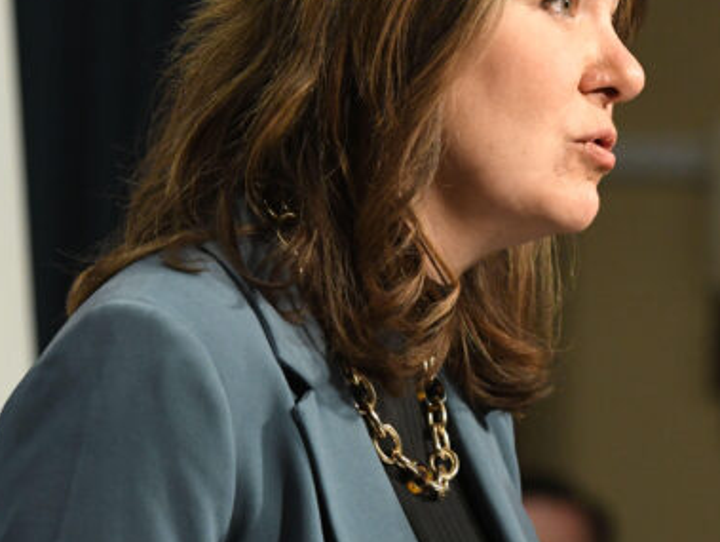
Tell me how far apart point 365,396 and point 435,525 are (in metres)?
0.16

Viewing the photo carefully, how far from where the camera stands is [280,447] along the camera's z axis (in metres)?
2.99

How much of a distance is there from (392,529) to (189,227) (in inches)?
11.2

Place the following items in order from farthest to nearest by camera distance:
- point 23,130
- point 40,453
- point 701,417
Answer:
point 701,417 → point 23,130 → point 40,453

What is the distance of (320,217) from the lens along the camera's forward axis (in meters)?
3.16

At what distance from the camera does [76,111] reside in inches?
358

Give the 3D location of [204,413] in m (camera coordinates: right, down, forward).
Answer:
(-0.10, 0.09, 2.85)

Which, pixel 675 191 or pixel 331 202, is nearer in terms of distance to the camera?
pixel 331 202

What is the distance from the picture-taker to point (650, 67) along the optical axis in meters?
10.6

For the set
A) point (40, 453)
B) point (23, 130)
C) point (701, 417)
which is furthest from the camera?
point (701, 417)

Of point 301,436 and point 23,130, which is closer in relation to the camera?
point 301,436

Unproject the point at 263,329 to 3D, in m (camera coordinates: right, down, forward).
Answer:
(-0.07, 0.04, 3.05)

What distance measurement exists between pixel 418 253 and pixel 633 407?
24.4 ft

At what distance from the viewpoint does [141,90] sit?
30.4ft

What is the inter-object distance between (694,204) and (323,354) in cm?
740

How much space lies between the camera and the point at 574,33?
3.28m

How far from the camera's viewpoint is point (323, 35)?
10.5 ft

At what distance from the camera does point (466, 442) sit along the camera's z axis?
3528 millimetres

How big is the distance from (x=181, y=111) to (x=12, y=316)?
2897 millimetres

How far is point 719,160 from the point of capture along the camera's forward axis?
1023 cm

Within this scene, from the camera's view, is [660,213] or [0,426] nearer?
[0,426]

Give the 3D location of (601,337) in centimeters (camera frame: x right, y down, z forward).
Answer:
(58, 16, 1077)

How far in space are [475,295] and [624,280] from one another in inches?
275
